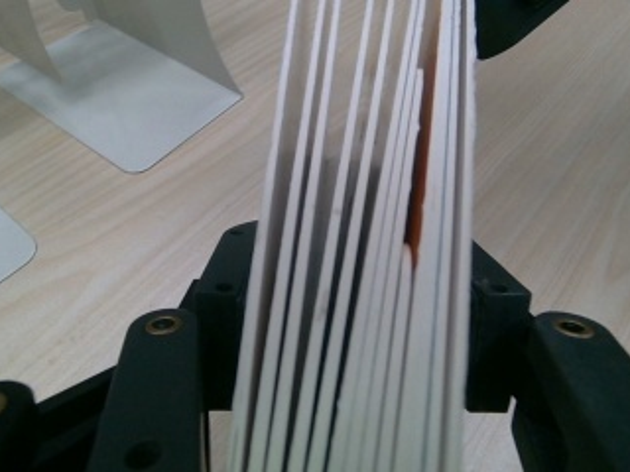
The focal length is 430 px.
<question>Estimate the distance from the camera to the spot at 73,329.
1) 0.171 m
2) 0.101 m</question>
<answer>1</answer>
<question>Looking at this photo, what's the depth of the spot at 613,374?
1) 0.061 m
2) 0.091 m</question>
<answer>1</answer>
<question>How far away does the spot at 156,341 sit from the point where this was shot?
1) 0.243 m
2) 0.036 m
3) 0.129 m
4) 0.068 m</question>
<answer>4</answer>
